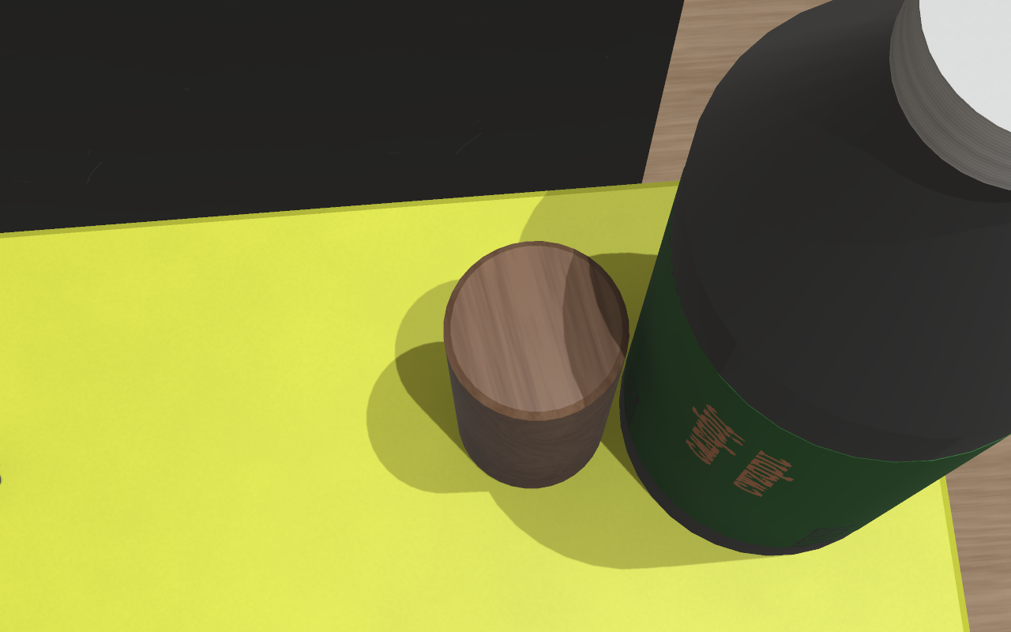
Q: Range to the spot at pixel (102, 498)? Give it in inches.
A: The spot at pixel (102, 498) sits about 13.3 inches away.
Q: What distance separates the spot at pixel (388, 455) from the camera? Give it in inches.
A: About 13.4 inches.
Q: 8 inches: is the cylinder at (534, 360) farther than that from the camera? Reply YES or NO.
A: YES
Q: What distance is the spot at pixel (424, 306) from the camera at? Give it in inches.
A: The camera is 13.8 inches from the spot at pixel (424, 306).
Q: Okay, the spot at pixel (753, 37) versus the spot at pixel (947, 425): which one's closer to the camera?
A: The spot at pixel (947, 425).
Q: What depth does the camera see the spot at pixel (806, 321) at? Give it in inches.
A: Close to 7.8 inches.
